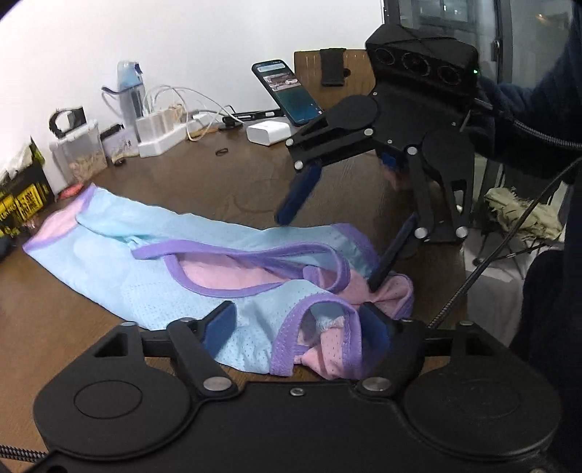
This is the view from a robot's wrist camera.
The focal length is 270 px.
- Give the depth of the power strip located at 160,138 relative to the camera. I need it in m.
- 0.459 m
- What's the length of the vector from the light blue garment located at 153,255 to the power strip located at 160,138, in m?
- 0.368 m
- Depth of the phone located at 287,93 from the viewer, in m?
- 0.391 m
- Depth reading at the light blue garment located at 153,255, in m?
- 0.200 m
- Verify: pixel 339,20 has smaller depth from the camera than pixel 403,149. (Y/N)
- N
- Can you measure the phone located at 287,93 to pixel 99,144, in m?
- 0.410 m
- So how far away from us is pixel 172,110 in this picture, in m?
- 0.480 m
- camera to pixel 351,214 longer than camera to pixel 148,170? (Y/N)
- N
